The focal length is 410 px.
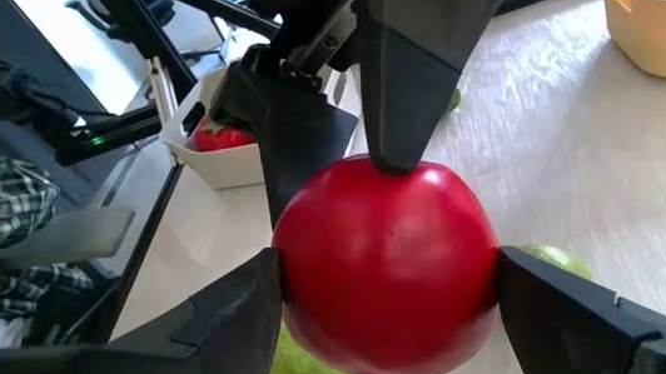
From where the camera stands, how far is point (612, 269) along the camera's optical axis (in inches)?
9.68

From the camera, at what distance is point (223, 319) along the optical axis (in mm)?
68

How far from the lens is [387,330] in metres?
0.094

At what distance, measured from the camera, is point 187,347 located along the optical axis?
2.33 inches

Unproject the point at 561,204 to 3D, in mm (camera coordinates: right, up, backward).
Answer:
(171, -13, -293)

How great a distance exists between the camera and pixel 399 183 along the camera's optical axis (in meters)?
0.101

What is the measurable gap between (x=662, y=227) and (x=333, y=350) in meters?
0.264

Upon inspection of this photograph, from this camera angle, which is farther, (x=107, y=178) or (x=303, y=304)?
(x=107, y=178)

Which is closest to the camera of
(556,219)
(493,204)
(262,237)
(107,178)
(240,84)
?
(240,84)

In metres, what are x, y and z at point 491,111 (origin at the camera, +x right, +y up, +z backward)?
(0.158, 0.075, -0.398)

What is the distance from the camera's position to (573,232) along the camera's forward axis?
274 mm

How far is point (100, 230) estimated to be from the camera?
51.5 cm

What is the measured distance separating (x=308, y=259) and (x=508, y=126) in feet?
1.087

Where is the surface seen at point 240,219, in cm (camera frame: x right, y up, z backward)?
(-9.6, -3.4, -43.2)

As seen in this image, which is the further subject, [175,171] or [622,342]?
[175,171]

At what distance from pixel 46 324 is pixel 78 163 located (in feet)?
1.300

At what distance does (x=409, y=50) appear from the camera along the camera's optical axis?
0.110 metres

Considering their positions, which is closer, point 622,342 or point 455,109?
point 622,342

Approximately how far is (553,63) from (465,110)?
10.8cm

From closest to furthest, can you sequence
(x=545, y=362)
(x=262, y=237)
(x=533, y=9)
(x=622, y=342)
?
1. (x=622, y=342)
2. (x=545, y=362)
3. (x=262, y=237)
4. (x=533, y=9)

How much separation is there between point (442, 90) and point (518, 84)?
0.349m

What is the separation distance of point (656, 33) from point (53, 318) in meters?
0.595

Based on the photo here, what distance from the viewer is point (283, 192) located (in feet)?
0.500
